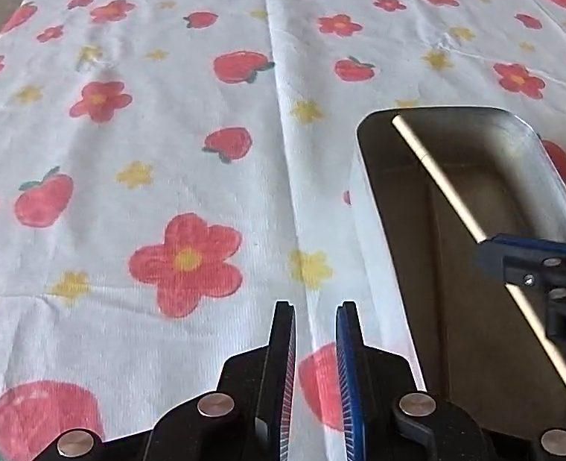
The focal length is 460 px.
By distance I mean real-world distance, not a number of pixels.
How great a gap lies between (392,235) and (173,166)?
0.156m

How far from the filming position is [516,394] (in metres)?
0.217

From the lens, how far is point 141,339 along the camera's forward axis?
242 millimetres

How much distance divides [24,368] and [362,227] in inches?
8.47

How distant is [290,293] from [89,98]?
0.249 meters

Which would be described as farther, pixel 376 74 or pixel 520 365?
pixel 376 74

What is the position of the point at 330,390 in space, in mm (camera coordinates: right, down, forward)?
(23, 82, 225)

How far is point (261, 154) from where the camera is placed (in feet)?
1.046

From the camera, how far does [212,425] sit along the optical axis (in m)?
0.076

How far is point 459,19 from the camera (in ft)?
1.435

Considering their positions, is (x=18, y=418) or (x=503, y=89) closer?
(x=18, y=418)

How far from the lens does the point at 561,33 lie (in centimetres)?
44.0

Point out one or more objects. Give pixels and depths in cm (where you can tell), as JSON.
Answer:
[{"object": "tray", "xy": [454, 317], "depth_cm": 24.6}, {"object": "flowered cloth", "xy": [138, 142], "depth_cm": 32.8}, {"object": "chopstick", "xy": [436, 179]}]

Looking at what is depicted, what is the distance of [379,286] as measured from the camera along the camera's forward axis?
23.2cm

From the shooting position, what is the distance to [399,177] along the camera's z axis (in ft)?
0.995

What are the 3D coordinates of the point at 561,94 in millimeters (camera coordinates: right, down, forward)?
(267, -128, 367)

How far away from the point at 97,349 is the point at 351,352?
187mm

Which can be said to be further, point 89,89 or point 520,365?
point 89,89
